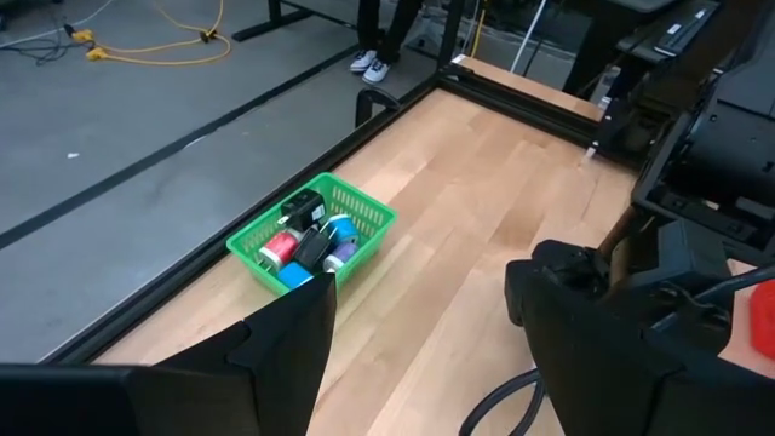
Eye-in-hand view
The axial distance from the jaws to the green tray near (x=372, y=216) is 34.3 cm.
The off-center distance of the green tray from the gripper centerline is 3.3 cm left.
